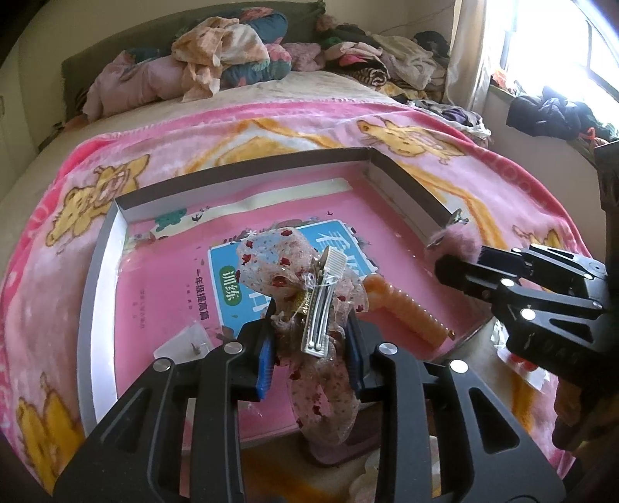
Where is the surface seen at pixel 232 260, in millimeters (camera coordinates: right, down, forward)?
(-60, 11, 181)

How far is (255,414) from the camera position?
0.108 metres

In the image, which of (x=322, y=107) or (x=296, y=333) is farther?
(x=322, y=107)

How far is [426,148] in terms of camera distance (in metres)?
0.377

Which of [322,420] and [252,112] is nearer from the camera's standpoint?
[322,420]

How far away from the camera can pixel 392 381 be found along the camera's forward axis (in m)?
0.061

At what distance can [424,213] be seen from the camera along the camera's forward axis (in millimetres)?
214

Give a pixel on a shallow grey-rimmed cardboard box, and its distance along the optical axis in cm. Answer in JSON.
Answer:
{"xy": [247, 170], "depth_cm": 23.1}

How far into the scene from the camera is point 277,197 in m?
0.240

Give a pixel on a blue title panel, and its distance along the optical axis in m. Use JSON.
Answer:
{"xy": [249, 298], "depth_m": 0.161}

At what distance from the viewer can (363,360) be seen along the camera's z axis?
73mm

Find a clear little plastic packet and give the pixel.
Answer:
(185, 344)

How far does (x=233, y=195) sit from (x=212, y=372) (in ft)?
0.661

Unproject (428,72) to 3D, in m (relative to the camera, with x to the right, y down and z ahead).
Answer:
(0.794, -1.153, 1.117)

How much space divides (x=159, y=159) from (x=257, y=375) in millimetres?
366

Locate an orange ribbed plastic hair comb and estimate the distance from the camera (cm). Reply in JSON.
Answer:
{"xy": [406, 309], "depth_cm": 14.5}

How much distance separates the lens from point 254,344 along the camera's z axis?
8.1 centimetres

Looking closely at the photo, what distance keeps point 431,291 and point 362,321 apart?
0.113m

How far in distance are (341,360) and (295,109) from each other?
0.528 metres

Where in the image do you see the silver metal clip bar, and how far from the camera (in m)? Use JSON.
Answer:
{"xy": [322, 306], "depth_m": 0.090}

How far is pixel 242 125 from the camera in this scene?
385 millimetres
